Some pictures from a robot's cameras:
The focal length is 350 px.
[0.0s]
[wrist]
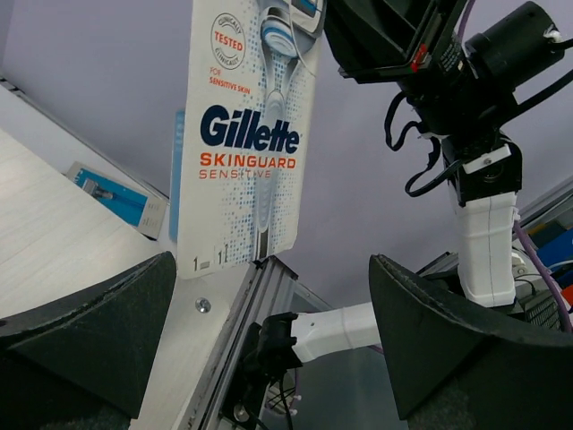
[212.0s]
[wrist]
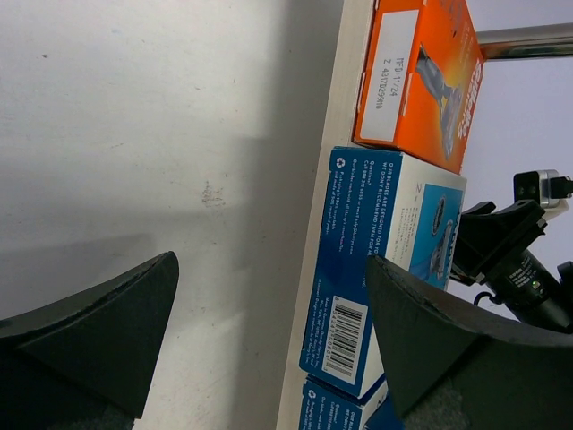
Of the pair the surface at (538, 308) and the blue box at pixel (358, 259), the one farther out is the surface at (538, 308).
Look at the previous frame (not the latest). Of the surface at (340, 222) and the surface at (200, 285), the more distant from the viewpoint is the surface at (340, 222).
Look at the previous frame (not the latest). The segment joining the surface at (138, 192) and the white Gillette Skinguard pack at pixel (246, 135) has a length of 24 inches.
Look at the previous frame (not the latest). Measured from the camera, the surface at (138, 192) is 28 inches away.
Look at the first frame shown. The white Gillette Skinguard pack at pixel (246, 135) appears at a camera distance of 7 inches.
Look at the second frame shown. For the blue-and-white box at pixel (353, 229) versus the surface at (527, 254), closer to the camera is the blue-and-white box at pixel (353, 229).
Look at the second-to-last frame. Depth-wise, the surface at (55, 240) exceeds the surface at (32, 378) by 6 inches.
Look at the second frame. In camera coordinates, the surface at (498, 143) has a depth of 27 inches.
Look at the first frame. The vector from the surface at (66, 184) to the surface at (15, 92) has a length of 28 inches.
